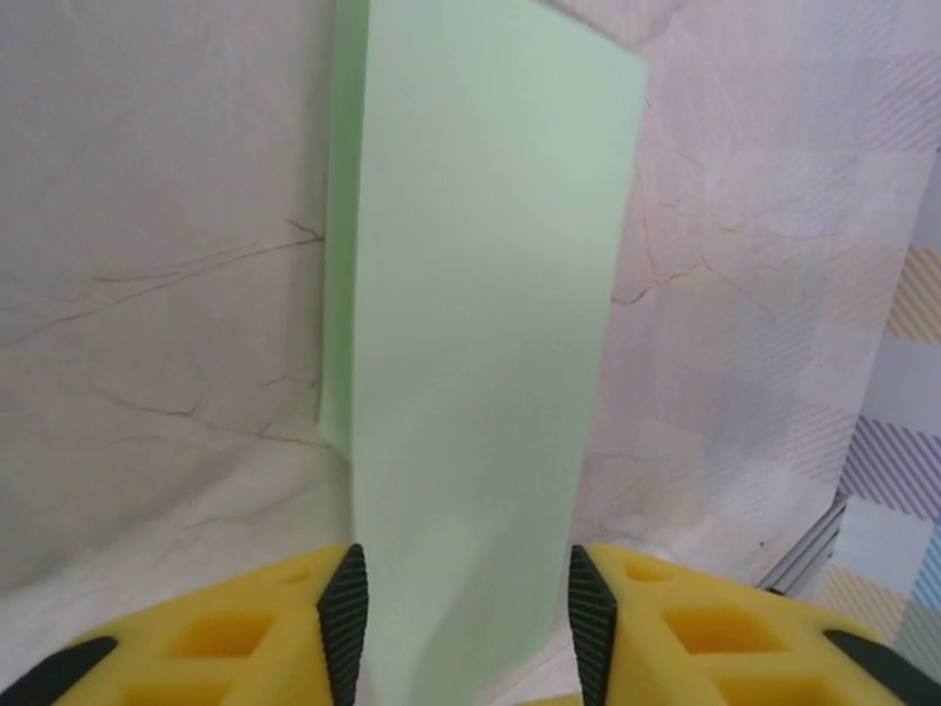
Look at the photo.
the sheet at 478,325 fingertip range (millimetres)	65
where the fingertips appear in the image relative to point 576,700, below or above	above
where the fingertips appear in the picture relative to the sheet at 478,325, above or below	below
